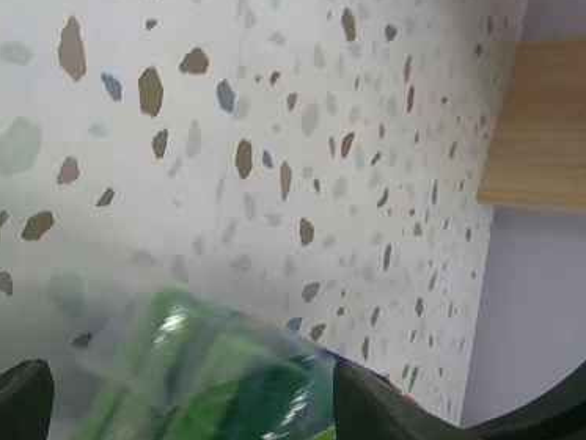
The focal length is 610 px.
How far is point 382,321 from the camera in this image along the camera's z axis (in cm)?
48.1

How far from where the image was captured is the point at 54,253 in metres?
0.211

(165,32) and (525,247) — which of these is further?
(525,247)

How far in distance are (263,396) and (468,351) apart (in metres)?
0.592

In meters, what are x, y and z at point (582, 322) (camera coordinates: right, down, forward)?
(0.316, 0.115, 0.703)

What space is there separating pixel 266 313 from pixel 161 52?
0.499 ft

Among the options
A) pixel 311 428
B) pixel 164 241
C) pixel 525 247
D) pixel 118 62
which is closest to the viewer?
pixel 311 428

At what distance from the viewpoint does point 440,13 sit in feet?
1.674

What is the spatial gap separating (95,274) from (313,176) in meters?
0.169

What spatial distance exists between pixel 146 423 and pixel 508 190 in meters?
0.558

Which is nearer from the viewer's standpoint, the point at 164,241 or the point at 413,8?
the point at 164,241

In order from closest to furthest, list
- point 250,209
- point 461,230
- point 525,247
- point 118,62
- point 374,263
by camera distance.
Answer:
point 118,62 → point 250,209 → point 374,263 → point 461,230 → point 525,247

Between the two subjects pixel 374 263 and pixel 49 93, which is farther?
pixel 374 263

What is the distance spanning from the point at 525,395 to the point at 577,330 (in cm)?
9.3

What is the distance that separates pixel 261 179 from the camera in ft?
1.049

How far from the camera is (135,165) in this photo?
0.794 ft

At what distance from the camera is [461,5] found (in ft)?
1.809

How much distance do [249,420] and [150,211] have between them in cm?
11.7

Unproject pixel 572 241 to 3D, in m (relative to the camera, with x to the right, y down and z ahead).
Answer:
(0.309, 0.025, 0.717)

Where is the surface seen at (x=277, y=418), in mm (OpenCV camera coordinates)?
(-4, 55, 165)

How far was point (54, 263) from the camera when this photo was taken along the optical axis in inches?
8.31

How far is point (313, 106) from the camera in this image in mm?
357

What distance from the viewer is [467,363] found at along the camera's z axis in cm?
71.6
